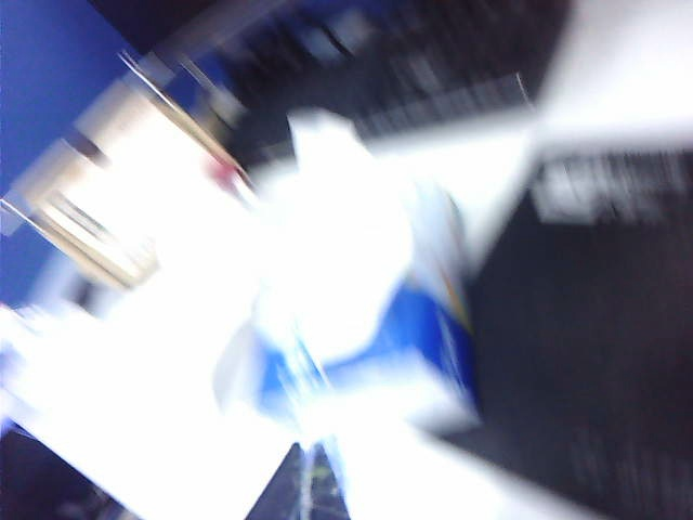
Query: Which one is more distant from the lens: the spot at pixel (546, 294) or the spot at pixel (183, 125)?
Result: the spot at pixel (183, 125)
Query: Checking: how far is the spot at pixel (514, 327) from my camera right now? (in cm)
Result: 25.5 cm
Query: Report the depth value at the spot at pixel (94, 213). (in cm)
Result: 53.4 cm
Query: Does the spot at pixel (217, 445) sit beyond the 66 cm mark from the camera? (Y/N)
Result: N
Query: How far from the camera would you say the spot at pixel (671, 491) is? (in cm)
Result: 17.5 cm
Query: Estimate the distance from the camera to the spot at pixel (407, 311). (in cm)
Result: 22.7 cm
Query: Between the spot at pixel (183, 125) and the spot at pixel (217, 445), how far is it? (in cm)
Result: 36.0 cm
